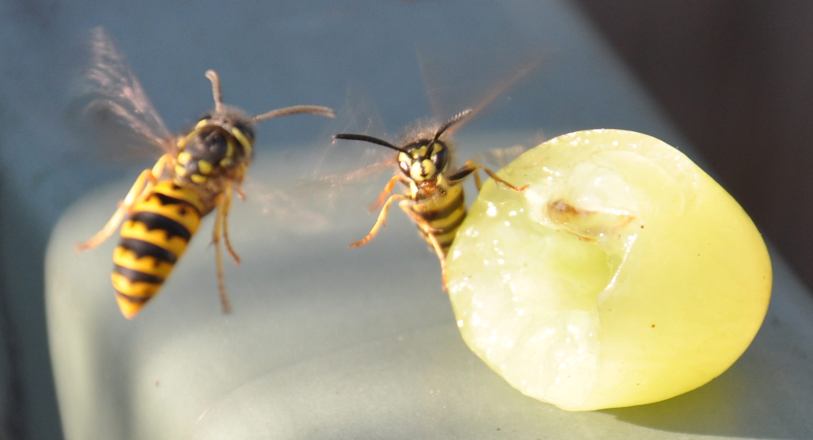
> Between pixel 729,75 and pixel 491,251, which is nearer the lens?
pixel 491,251
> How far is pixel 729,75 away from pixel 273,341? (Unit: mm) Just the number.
44
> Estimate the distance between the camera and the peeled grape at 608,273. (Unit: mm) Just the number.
66
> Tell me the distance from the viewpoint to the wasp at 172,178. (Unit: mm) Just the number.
75
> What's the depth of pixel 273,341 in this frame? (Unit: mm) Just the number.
76
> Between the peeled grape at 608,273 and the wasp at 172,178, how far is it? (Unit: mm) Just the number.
30
